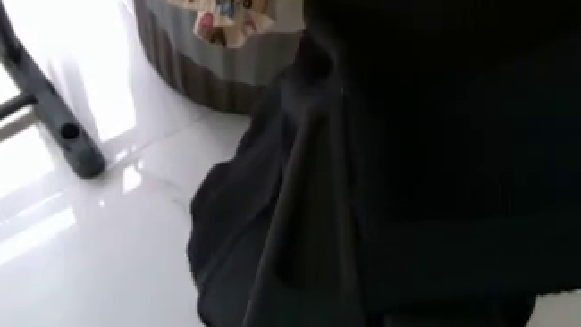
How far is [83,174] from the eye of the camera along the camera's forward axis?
0.741 m

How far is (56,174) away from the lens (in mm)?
744

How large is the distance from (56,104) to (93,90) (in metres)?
0.070

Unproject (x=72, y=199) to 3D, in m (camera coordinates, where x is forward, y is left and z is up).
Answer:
(0.736, 0.274, -0.044)

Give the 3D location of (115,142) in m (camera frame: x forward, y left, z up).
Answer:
(0.778, 0.234, 0.029)

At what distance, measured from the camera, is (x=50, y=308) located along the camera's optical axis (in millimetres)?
682

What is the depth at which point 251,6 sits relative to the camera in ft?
1.303

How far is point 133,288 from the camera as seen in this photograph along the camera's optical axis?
0.710 metres

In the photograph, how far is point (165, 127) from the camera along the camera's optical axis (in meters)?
0.801

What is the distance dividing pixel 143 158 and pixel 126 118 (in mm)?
63

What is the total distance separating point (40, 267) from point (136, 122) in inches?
8.69

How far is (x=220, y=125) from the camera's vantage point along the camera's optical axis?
81.9 centimetres

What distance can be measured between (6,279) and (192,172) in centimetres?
25.2

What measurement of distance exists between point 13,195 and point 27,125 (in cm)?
9.6

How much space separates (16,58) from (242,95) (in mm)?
298

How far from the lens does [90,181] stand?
0.750 meters

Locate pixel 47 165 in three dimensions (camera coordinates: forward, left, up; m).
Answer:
(0.746, 0.311, -0.002)

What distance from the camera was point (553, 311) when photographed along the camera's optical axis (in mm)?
819
